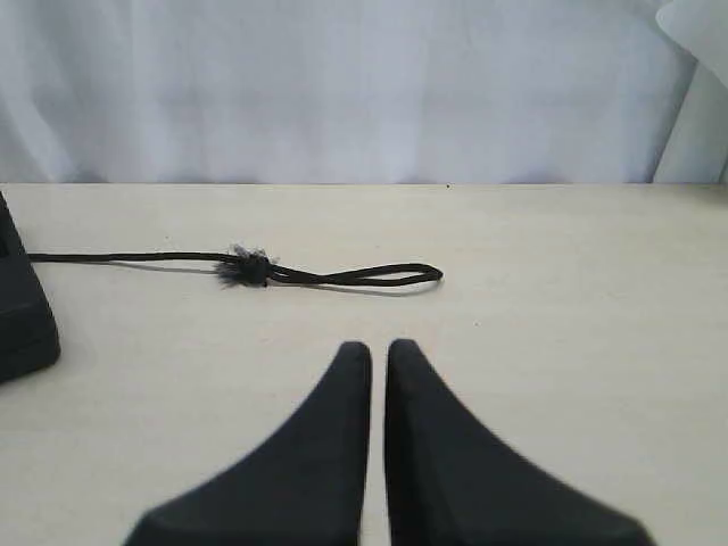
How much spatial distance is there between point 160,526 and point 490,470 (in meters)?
0.038

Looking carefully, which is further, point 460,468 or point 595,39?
point 595,39

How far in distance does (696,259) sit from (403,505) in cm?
60.6

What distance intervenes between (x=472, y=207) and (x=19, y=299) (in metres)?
0.478

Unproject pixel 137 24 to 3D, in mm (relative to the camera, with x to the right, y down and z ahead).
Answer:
(-250, -250, 628)

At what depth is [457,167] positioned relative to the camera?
0.731 m

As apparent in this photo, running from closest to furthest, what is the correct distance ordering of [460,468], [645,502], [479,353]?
[460,468], [645,502], [479,353]

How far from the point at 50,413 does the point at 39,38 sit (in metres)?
0.454

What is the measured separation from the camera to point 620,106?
691 millimetres

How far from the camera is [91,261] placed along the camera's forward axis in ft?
1.793

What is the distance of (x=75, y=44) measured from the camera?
2.089 feet

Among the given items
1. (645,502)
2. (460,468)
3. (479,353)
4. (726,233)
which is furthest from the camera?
(726,233)

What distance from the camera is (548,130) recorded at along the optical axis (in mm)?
705

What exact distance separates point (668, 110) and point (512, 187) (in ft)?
0.671

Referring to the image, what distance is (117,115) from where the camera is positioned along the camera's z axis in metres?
0.681

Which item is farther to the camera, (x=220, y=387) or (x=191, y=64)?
(x=191, y=64)

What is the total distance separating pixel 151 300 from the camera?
1.620 ft

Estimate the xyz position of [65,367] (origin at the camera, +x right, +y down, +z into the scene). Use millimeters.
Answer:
(-219, 87, 418)

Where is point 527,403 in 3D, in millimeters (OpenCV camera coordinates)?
(117, 109, 399)

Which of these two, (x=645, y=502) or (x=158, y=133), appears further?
(x=158, y=133)

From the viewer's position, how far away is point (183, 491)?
0.332 metres

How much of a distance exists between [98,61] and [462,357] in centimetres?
52.7

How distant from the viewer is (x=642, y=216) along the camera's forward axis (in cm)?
67.1
